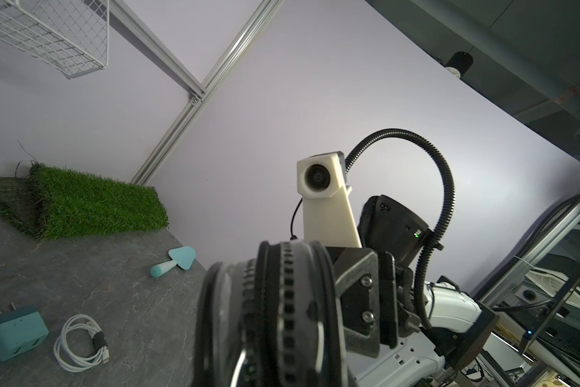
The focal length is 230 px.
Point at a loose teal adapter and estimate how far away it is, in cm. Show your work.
Location: (16, 331)
Endpoints: (5, 312), (25, 351)
Apparent span = sqrt((25 - 5)**2 + (351 - 312)**2) = 44 px
Physical span ~ 5.1 cm
Distance = focal length * physical span / apparent span = 230 * 5.1 / 44 = 26.7 cm
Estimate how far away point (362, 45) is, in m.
0.730
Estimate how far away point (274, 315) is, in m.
0.067
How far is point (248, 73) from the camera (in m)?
0.782
